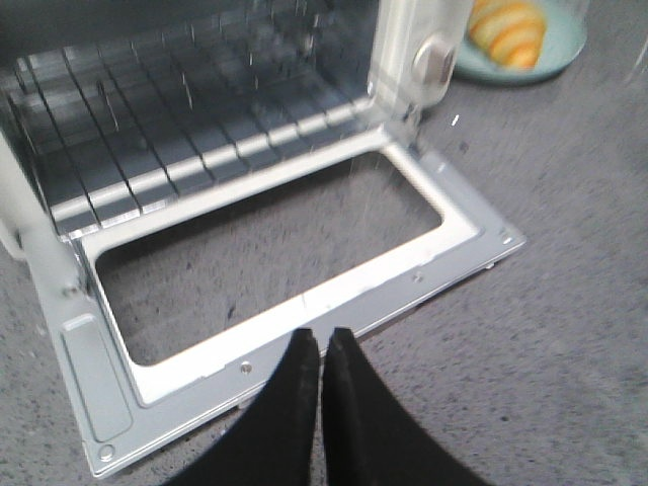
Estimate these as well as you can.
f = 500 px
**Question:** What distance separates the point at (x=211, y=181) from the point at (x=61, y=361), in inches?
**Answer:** 5.8in or so.

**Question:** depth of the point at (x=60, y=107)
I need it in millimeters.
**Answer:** Approximately 393mm.

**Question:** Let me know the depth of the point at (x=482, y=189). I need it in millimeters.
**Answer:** 420mm from the camera.

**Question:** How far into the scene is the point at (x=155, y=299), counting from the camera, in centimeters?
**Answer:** That's 33.3cm.

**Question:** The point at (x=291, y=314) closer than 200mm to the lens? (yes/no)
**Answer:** no

